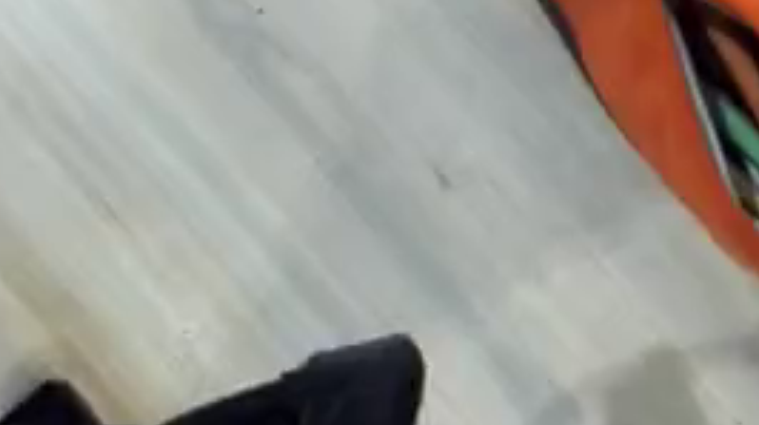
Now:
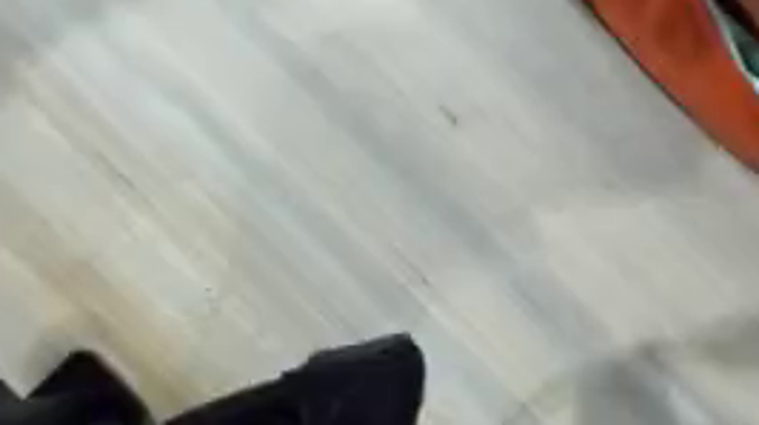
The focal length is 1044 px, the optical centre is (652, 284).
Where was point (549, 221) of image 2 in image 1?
[532, 294]
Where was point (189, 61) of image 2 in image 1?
[186, 98]
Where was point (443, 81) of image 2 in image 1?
[437, 141]
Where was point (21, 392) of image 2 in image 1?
out of view
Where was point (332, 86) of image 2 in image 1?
[325, 137]
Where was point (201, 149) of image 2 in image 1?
[189, 189]
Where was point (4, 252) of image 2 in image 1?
out of view
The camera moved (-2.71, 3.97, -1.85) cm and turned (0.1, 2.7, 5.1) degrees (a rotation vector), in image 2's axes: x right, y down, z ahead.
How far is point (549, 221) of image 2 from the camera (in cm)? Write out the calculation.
Same point in image 1: (532, 294)
Lens distortion: small
Corrected for the turn = (532, 294) rotated by (-0.1, -2.7, -5.1) degrees = (483, 309)
Disparity in y = 309 − 221 = 88 px
Pixels from centre = 309 − 284 = 25 px
Depth = (focal length × move down − pixels from centre × move ahead) ÷ disparity = (1044 × 3.97 − 25 × (-1.85)) ÷ 88 = (4144.68 − (-46.25)) ÷ 88 = 4190.93 ÷ 88 = 47.6 cm
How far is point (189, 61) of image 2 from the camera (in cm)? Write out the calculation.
Same point in image 1: (186, 98)
Lens distortion: small
Corrected for the turn = (186, 98) rotated by (-0.1, -2.7, -5.1) degrees = (111, 141)
Disparity in y = 141 − 61 = 80 px
Pixels from centre = 141 − 284 = -143 px
Depth = (focal length × move down − pixels from centre × move ahead) ÷ disparity = (1044 × 3.97 − (-143) × (-1.85)) ÷ 80 = (4144.68 − 264.55) ÷ 80 = 3880.13 ÷ 80 = 48.5 cm
